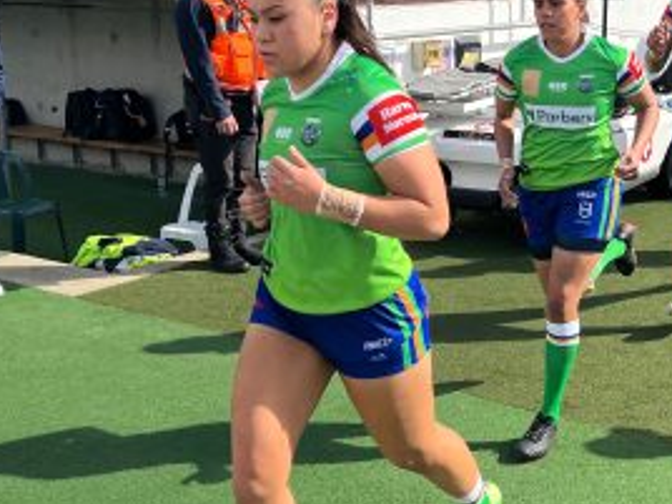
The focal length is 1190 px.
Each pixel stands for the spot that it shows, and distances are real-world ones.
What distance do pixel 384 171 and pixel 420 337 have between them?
49 centimetres

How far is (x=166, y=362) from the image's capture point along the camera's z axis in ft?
19.6

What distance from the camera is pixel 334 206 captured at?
2890mm

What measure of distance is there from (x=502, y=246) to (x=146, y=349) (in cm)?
302

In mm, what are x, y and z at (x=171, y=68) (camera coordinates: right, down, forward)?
(-1698, -1910, 12552)

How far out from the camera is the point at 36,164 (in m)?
14.0

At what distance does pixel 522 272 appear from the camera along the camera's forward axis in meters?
7.54

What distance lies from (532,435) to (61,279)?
153 inches

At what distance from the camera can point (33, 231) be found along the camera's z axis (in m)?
10.4

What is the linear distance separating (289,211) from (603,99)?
2.18 meters

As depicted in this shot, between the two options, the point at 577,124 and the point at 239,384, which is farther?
the point at 577,124

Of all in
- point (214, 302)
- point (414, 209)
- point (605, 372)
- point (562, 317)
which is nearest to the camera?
point (414, 209)

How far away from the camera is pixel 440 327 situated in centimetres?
647

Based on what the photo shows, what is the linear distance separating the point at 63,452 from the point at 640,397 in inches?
96.5

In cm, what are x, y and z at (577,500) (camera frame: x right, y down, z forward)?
(86, 89, 418)

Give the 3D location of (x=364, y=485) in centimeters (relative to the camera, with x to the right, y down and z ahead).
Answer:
(11, 86, 440)

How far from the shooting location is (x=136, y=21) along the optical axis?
12811 mm

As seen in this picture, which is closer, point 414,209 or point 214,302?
point 414,209

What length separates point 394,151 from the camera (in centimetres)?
301

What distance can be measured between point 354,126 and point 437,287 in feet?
14.2

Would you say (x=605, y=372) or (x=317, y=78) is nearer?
(x=317, y=78)

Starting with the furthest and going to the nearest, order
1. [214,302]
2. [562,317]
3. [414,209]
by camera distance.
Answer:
[214,302] → [562,317] → [414,209]

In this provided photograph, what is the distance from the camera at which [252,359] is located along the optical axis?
10.4 feet
